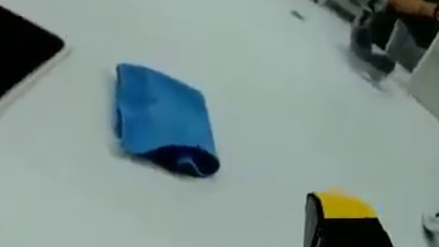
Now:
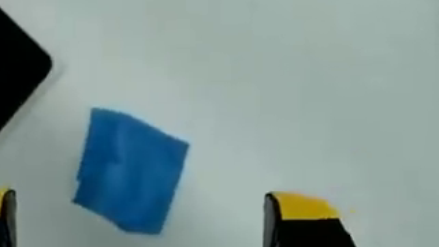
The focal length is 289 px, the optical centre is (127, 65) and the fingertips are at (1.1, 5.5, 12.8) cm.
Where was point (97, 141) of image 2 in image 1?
[129, 87]
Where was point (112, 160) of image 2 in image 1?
[149, 100]
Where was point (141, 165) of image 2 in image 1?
[175, 106]
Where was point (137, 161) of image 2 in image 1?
[170, 102]
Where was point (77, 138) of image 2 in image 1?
[102, 93]
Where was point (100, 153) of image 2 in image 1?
[135, 95]
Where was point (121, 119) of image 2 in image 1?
[146, 71]
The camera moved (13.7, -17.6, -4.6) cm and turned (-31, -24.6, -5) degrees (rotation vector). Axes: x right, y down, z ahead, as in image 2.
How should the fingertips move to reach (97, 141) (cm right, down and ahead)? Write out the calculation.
Same point in image 1: (129, 87)
Lens distortion: small
Corrected for the turn = (129, 87) rotated by (31, 24.6, 5) degrees = (280, -83)
Disparity in y = -83 - 141 = -224 px
Pixels from centre = -83 - 65 = -148 px
Depth = (focal length * move down - pixels from centre * move ahead) / disparity = (289 * (-17.6) - (-148) * (-4.6)) / (-224) = (-5086.4 - 680.8) / (-224) = -5767.2 / (-224) = 25.7 cm
Right of the camera: about -2.8 cm
Down from the camera: about 6.9 cm
From the fingertips = (right, down, depth) - fingertips = (-2.8, 6.9, 25.7) - (1.1, 5.5, 12.8) = (-3.9, 1.4, 12.9) cm
If I closed now, would that point be between the fingertips? no
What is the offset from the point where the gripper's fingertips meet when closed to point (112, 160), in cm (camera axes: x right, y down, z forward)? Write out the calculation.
Same point in image 1: (149, 100)
Lens distortion: small
Corrected for the turn = (149, 100) rotated by (31, 24.6, 5) degrees = (303, -65)
Disparity in y = -65 - 160 = -225 px
Pixels from centre = -65 - 65 = -130 px
Depth = (focal length * move down - pixels from centre * move ahead) / disparity = (289 * (-17.6) - (-130) * (-4.6)) / (-225) = (-5086.4 - 598) / (-225) = -5684.4 / (-225) = 25.3 cm
Right of the camera: about -1.4 cm
Down from the camera: about 8.6 cm
From the fingertips = (right, down, depth) - fingertips = (-1.4, 8.6, 25.3) - (1.1, 5.5, 12.8) = (-2.5, 3.1, 12.5) cm
If I closed now, would that point be between the fingertips? no
